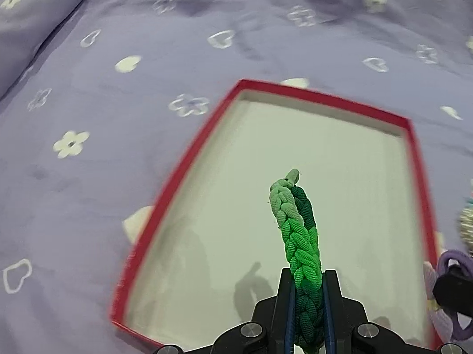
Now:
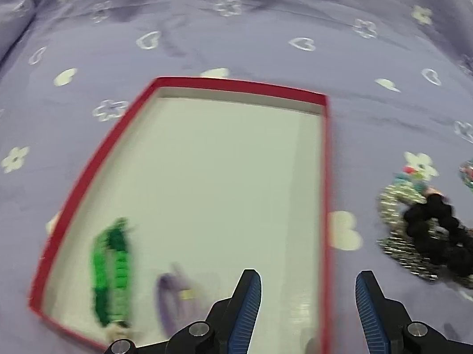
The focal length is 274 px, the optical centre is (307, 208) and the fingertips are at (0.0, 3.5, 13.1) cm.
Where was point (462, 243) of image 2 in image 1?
out of view
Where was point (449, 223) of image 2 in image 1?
out of view
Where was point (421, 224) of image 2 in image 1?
out of view
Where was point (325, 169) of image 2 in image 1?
[419, 191]
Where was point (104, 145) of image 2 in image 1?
[194, 143]
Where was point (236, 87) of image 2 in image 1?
[321, 100]
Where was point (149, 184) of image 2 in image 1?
[245, 189]
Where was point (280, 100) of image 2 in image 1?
[364, 118]
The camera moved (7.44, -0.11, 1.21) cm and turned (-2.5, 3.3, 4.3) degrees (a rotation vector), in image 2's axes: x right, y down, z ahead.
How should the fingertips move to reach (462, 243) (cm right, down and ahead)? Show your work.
Match in image 1: out of view, so can't triangulate
Estimated depth: about 22.3 cm
Right of the camera: about 14.3 cm
Down from the camera: about 3.2 cm
From the fingertips = (right, down, depth) - fingertips = (14.3, 3.2, 22.3) - (0.0, 3.5, 13.1) = (14.3, -0.3, 9.2) cm
Would the fingertips close on that exact spot? no
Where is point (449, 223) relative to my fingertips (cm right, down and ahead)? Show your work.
Match in image 1: out of view, so can't triangulate
Estimated depth: about 22.7 cm
Right of the camera: about 13.0 cm
Down from the camera: about 1.4 cm
From the fingertips = (right, down, depth) - fingertips = (13.0, 1.4, 22.7) - (0.0, 3.5, 13.1) = (13.0, -2.1, 9.6) cm
Would the fingertips close on that exact spot? no
